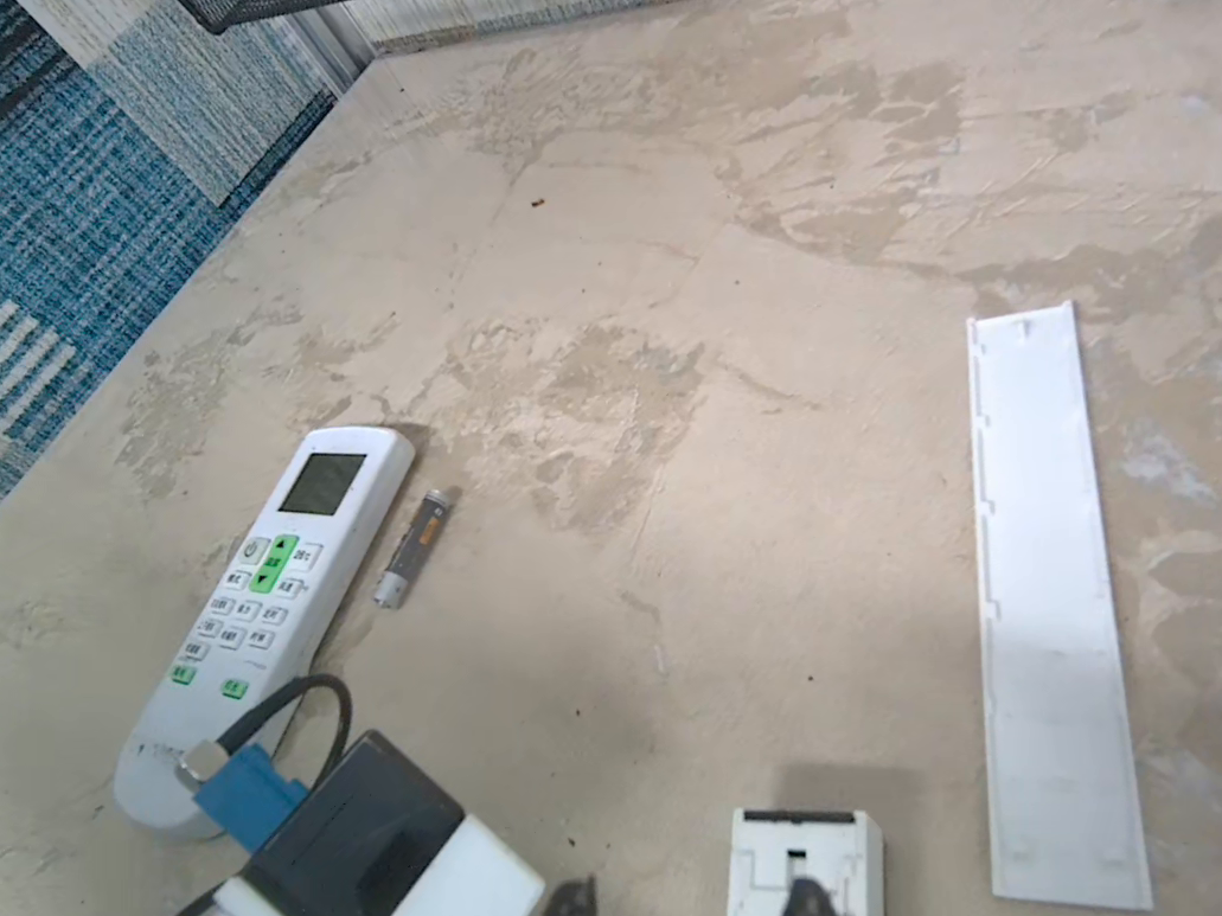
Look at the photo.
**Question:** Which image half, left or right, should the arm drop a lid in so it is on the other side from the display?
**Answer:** right

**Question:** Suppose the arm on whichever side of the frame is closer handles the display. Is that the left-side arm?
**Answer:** yes

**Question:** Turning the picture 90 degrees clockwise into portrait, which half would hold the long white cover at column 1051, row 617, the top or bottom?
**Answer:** bottom

